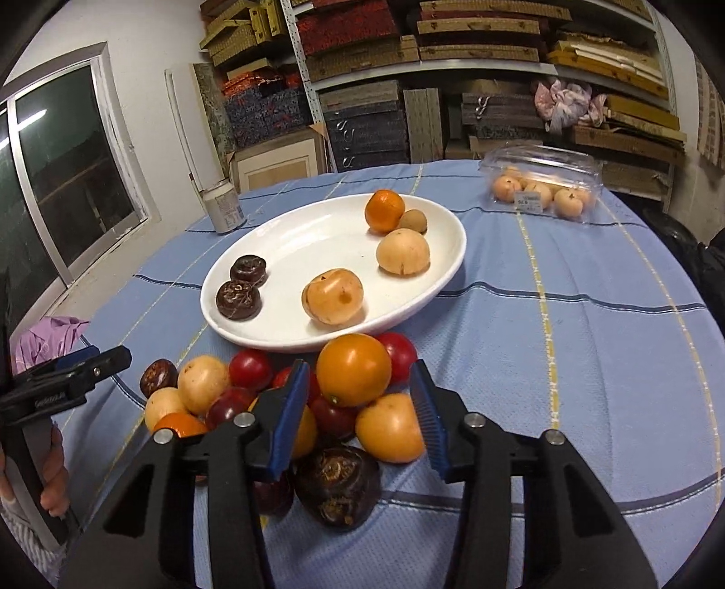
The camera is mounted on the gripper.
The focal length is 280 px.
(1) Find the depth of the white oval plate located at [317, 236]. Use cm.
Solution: ~33.9 cm
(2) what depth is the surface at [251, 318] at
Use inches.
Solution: ~9.3 in
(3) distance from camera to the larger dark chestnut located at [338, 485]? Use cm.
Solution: ~10.8 cm
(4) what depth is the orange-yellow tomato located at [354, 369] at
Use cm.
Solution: ~12.6 cm
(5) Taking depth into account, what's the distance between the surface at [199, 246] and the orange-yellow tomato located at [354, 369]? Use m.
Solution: ~0.453 m
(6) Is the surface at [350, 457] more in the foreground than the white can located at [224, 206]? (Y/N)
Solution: Y
